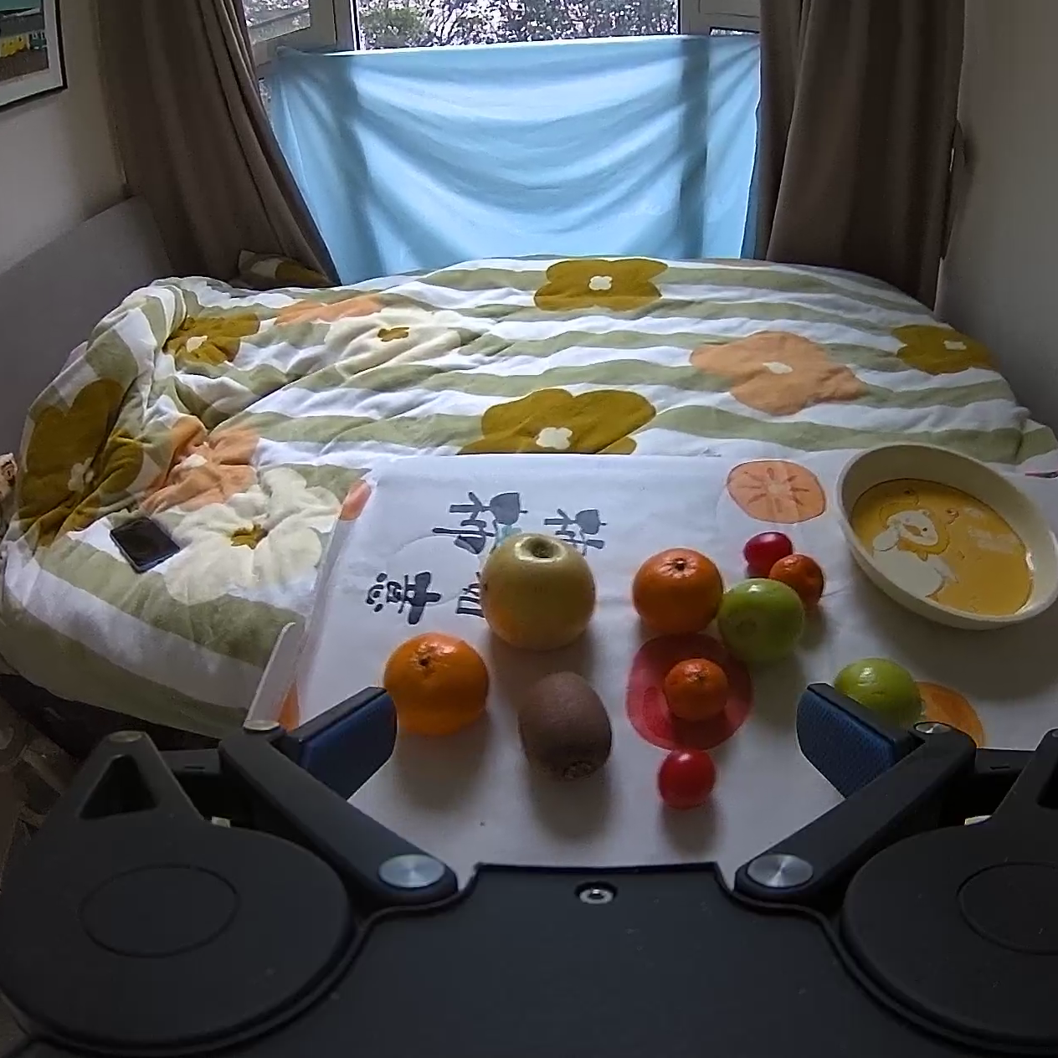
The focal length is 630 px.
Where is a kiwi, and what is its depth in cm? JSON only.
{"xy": [562, 716], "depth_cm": 32.2}
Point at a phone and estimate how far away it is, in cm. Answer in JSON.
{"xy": [144, 541], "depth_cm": 75.1}
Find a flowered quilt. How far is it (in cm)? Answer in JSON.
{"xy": [213, 409], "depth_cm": 97.1}
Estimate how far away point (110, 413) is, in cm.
79.9
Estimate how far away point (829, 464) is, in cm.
53.0
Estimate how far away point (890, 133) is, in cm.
119.7
